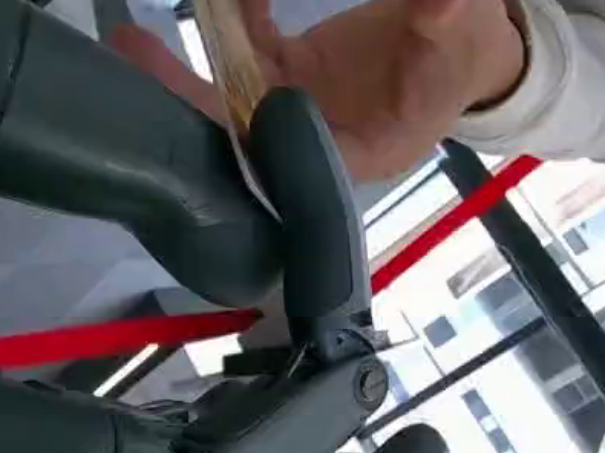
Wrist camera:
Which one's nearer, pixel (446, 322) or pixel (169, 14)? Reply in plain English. Pixel (169, 14).
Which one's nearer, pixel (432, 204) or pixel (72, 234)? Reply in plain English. Pixel (72, 234).
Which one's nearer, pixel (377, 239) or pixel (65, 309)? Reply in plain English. Pixel (65, 309).
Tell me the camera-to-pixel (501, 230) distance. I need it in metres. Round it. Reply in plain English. Somewhere near 3.6 m.
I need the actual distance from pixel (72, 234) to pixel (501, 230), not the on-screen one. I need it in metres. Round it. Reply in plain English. They're about 2.3 m apart.
